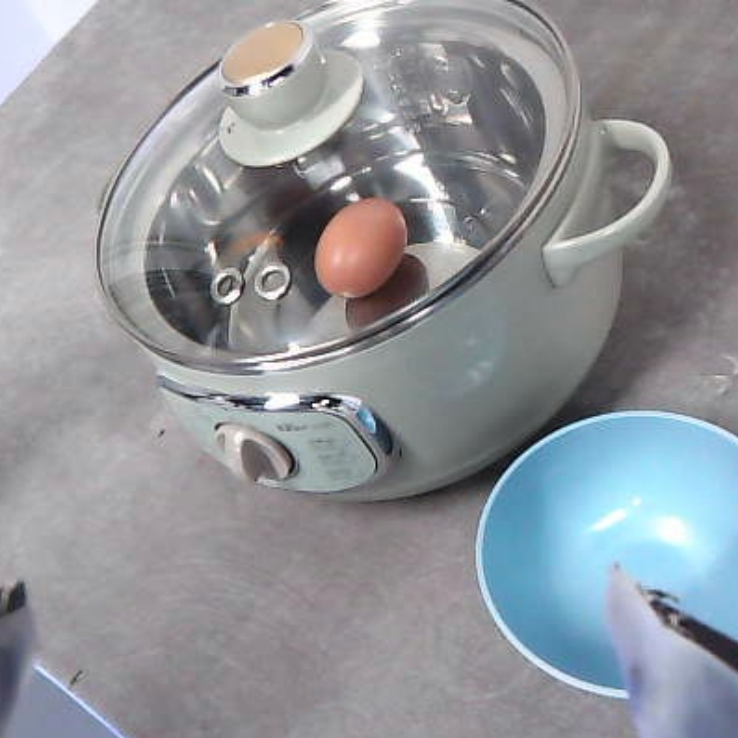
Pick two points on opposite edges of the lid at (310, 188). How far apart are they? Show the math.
Actual size ≈ 23.3 cm
Endpoints: (105, 291), (569, 59)
Size in pixels = sqrt((569 - 105)^2 + (291 - 59)^2) = 519 px
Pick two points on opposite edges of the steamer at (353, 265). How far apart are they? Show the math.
Actual size ≈ 23.5 cm
Endpoints: (185, 426), (574, 56)
Size in pixels = sqrt((574 - 185)^2 + (426 - 56)^2) = 537 px
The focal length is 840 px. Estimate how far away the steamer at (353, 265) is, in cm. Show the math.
Distance = focal length * actual size / size in pixels = 840 * 23.5 / 537 = 36.8 cm
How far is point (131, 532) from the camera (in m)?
0.50
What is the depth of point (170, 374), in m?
0.38
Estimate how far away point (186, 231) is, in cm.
44.8
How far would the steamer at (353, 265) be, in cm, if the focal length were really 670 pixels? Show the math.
Distance = focal length * actual size / size in pixels = 670 * 23.5 / 537 = 29.3 cm
